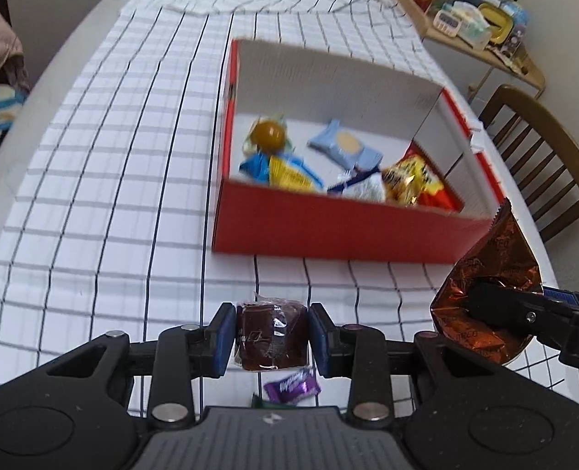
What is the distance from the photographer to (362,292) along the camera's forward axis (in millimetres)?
317

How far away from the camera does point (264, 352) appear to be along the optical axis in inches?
5.34

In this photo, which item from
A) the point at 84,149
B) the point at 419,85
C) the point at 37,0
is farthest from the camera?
the point at 37,0

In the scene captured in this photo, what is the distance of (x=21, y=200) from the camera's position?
0.28 metres

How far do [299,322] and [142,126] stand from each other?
1.104 feet

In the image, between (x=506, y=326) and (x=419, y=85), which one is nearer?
(x=506, y=326)

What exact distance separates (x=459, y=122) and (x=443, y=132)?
0.03 m

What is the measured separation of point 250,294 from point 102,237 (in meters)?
0.15

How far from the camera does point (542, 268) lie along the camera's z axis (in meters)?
0.42

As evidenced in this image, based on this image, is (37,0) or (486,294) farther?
(37,0)

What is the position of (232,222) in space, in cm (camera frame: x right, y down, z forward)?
(-4.4, -1.0, 26.3)

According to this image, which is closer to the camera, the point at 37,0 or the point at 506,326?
the point at 506,326

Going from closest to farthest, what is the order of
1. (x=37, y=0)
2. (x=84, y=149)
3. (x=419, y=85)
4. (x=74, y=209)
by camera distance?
(x=74, y=209) → (x=84, y=149) → (x=419, y=85) → (x=37, y=0)

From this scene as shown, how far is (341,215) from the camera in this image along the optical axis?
26.0 cm

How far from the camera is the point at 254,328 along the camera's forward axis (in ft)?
0.45

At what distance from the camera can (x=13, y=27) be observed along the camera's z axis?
72.8 cm

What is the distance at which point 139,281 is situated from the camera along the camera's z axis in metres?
0.28

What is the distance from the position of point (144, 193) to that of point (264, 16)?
50.8 cm

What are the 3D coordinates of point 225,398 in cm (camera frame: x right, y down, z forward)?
(-4.9, 12.9, 24.6)

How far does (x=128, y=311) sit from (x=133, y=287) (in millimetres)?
22

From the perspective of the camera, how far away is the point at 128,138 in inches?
13.96

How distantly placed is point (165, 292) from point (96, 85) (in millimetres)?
325

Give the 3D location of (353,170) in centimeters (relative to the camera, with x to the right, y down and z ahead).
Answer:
(7.8, -7.8, 40.5)
